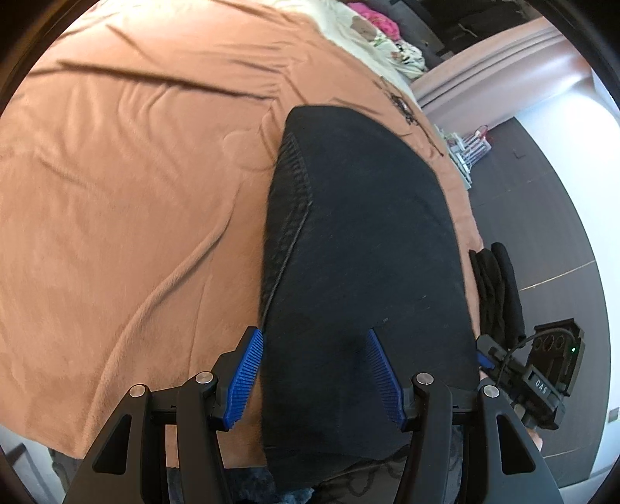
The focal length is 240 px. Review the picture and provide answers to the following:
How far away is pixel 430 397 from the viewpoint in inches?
2.38

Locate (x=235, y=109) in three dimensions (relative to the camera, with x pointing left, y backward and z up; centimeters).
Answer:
(7.2, -18.5, 15.1)

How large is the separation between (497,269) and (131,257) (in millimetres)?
670

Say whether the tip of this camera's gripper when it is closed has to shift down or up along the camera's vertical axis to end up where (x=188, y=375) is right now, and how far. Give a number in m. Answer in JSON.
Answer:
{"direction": "down", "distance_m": 0.021}

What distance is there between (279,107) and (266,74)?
86 millimetres

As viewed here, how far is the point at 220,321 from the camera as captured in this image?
0.12m

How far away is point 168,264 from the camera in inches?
4.44

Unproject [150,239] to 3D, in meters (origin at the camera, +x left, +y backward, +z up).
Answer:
(0.089, -0.110, 0.015)

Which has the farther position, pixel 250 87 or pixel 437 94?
pixel 437 94

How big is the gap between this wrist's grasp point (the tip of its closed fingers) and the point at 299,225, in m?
0.06

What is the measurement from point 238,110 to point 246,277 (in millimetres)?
165

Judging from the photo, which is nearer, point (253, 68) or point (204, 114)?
point (204, 114)

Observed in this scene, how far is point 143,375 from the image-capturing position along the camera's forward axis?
0.09 metres

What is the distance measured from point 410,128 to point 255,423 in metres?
0.68

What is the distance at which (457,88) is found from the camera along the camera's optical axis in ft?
3.23

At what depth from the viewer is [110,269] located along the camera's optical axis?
0.296ft

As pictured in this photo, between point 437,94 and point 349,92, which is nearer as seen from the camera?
point 349,92

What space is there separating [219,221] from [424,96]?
1643mm

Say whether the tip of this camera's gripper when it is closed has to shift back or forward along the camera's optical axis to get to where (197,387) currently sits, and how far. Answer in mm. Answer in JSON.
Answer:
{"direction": "back", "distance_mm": 65}

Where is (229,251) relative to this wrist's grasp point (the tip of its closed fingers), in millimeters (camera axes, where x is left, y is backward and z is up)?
(50, -11, 44)

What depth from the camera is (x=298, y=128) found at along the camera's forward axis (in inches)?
6.98

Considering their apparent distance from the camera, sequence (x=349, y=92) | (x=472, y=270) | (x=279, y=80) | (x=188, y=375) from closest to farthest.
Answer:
(x=188, y=375), (x=279, y=80), (x=349, y=92), (x=472, y=270)

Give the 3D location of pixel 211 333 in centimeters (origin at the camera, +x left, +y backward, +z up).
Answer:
(5.4, -11.7, -3.6)

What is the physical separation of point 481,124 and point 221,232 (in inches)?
76.15

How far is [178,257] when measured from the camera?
11.7 centimetres

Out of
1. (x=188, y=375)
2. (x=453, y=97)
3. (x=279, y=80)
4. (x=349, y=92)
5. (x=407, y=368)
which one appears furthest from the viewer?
(x=453, y=97)

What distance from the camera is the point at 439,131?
4.204ft
